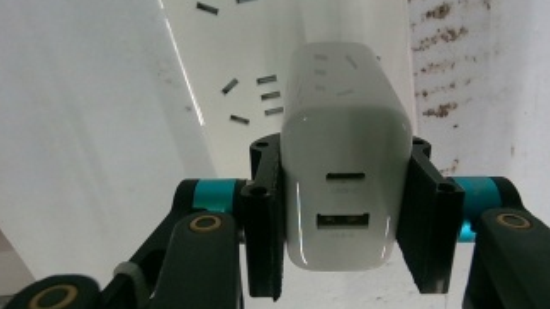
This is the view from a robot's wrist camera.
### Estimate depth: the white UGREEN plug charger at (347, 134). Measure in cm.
Its depth is about 8.7 centimeters.

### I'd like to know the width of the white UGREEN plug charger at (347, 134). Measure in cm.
Around 3.2 centimeters, I'd say.

